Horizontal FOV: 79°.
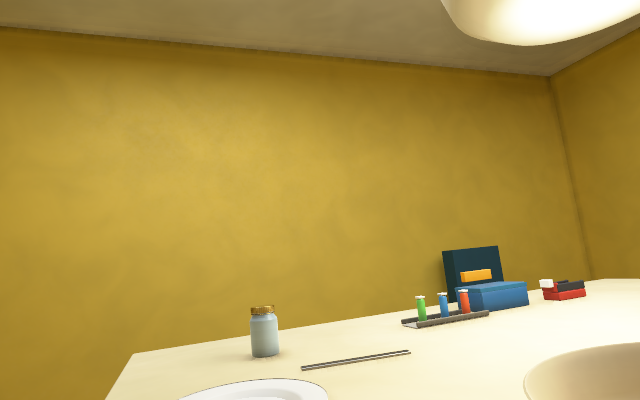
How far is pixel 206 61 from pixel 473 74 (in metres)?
2.523

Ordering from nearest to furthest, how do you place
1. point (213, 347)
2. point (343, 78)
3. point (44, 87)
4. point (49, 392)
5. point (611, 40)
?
1. point (213, 347)
2. point (49, 392)
3. point (44, 87)
4. point (343, 78)
5. point (611, 40)

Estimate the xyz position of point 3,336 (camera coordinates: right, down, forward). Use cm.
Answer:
(-181.6, 78.3, 224.7)

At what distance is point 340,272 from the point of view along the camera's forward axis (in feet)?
9.834

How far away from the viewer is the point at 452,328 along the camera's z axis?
107.4 cm

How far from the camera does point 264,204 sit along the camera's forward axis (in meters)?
2.898

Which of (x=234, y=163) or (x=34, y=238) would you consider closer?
(x=34, y=238)

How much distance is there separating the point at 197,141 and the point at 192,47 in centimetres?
73.5

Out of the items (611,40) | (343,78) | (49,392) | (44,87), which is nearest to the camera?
(49,392)

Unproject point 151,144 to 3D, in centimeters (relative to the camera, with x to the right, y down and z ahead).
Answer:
(-116.7, -38.4, 271.1)

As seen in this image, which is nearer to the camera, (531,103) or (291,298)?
(291,298)

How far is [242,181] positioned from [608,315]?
2.314 m

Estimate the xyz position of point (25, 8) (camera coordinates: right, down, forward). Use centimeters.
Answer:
(-180.8, -117.5, 240.3)

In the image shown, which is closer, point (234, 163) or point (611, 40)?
point (234, 163)

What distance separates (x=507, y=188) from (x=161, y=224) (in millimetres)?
3049

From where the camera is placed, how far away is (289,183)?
299.3 centimetres

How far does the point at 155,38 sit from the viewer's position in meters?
2.834

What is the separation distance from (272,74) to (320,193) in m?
1.023

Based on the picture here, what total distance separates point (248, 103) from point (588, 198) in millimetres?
3373

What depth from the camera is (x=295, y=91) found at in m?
3.154

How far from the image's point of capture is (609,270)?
3685 mm

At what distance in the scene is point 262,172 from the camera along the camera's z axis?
2938 mm

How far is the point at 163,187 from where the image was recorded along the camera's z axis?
2685mm
